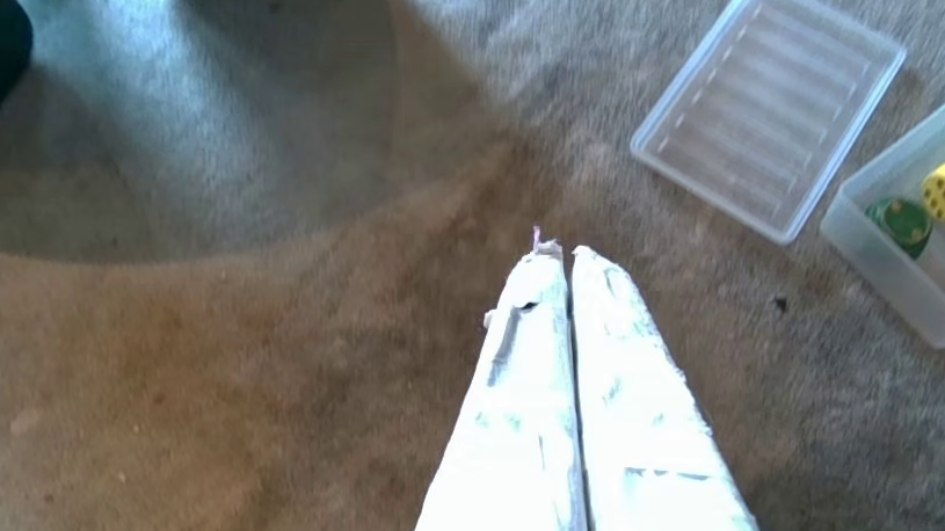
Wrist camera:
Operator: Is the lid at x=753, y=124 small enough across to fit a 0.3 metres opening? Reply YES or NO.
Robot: YES.
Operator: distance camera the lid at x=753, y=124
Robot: 77.0 centimetres.
